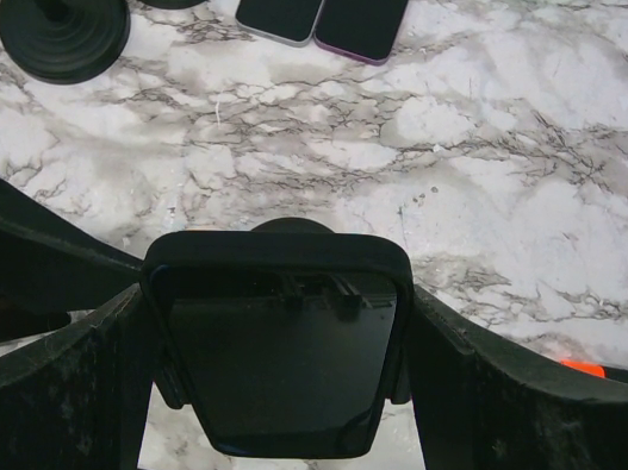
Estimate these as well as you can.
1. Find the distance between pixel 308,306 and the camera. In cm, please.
About 12.9 cm.
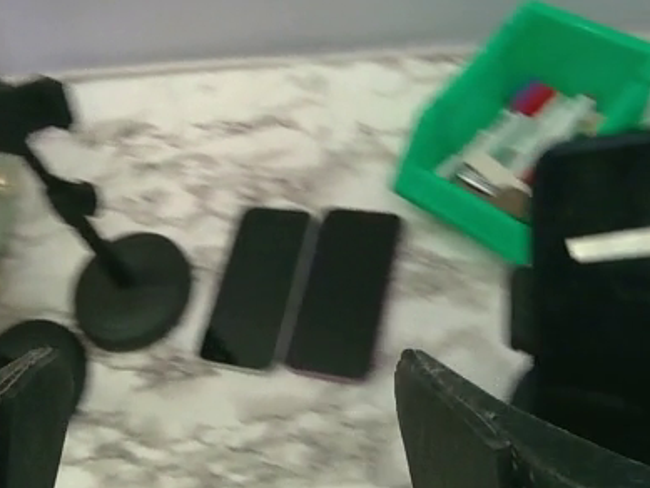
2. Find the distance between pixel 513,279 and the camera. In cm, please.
About 27.7 cm.
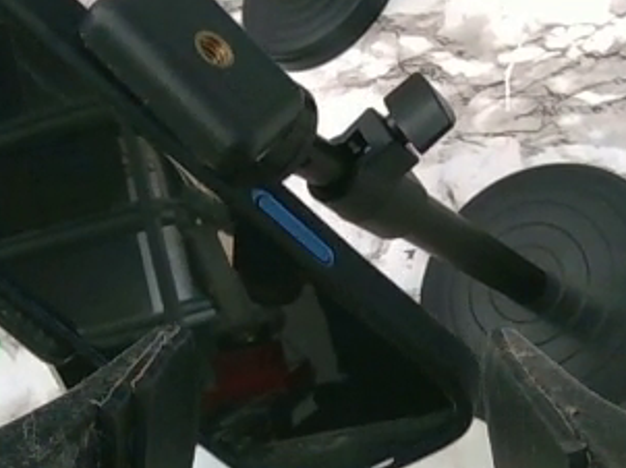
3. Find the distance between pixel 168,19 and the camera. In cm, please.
About 14.0 cm.
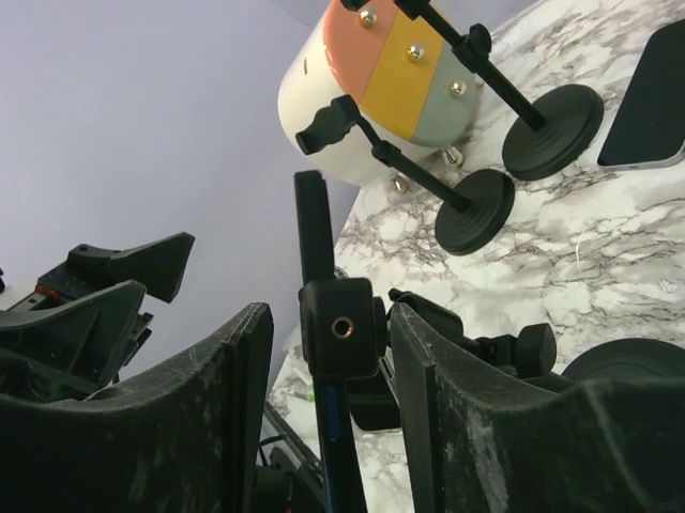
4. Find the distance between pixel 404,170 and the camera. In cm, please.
About 45.9 cm.
